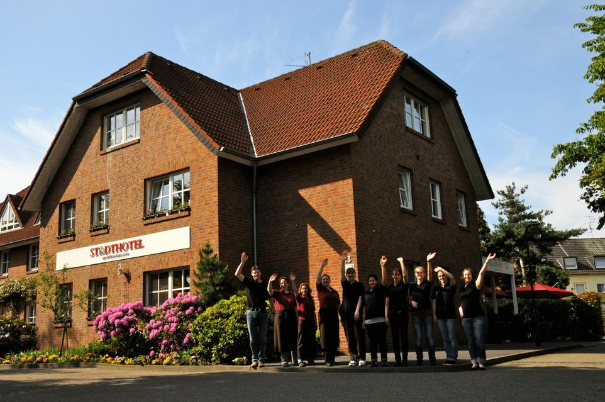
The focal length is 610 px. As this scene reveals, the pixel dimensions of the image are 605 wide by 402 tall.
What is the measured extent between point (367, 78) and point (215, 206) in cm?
596

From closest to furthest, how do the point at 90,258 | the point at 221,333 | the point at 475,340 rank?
1. the point at 475,340
2. the point at 221,333
3. the point at 90,258

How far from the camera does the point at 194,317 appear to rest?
1401 centimetres

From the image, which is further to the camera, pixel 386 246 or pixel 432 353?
pixel 386 246

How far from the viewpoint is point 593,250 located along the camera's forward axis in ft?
199

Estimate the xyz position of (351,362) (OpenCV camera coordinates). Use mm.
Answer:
(899, 2944, 11120)

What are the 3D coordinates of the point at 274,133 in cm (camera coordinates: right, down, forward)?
(-81, -194, 1758)

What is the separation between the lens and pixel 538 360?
1266 centimetres

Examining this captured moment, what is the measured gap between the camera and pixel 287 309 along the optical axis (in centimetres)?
1166

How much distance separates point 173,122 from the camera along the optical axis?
1765 centimetres

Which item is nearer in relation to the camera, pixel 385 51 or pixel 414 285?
pixel 414 285

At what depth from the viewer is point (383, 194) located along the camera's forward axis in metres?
16.7

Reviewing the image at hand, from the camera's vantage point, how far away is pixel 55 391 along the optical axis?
30.0ft

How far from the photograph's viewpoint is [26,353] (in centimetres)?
1839

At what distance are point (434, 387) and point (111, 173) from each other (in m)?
13.9

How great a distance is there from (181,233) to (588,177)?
42.8ft

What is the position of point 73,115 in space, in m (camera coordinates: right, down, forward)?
(-7.52, -2.81, 19.93)

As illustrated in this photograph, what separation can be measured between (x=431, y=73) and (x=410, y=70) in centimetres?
86

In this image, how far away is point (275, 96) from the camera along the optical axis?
802 inches

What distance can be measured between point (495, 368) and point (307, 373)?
10.8 ft

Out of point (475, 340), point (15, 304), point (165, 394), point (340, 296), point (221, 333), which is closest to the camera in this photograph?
point (165, 394)

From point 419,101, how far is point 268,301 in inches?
361

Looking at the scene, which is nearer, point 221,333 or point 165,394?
point 165,394
